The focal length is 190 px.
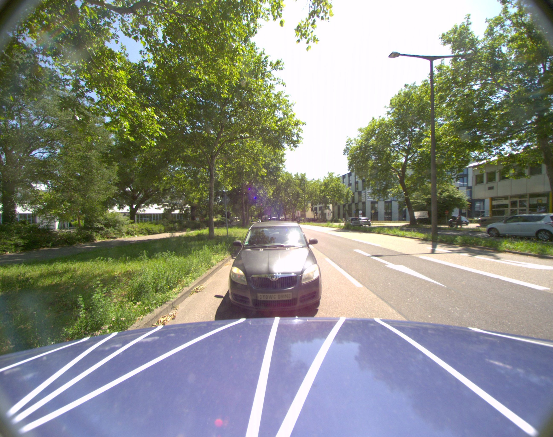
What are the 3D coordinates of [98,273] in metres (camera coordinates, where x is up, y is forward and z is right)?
(-1.49, 5.52, -5.10)

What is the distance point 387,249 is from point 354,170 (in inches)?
824

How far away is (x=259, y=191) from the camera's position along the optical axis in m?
36.8

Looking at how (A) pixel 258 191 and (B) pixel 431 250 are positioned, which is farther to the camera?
(A) pixel 258 191

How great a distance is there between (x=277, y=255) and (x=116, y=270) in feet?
17.6

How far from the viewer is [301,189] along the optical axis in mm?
55455

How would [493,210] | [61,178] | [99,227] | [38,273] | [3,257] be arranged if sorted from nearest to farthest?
[38,273]
[3,257]
[61,178]
[99,227]
[493,210]

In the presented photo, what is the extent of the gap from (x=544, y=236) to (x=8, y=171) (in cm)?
2807

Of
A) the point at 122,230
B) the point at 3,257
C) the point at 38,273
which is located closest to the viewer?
the point at 38,273

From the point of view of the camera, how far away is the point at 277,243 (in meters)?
5.84

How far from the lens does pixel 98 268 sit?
5504 mm

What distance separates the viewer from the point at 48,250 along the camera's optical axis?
1026cm

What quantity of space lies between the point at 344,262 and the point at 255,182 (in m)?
29.9

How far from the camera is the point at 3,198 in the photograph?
33.1 feet

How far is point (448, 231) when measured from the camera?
759 inches

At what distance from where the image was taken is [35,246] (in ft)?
31.6

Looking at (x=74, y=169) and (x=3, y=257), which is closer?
(x=3, y=257)

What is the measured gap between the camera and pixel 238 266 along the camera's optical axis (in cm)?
366

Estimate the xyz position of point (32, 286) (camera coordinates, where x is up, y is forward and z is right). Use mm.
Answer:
(-1414, 4207, -5319)

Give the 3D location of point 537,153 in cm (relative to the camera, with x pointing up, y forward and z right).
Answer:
(488, 1406, 1884)

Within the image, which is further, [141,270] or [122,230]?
[122,230]

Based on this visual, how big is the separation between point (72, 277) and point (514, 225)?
21.1 metres

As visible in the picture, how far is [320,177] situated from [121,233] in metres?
60.6
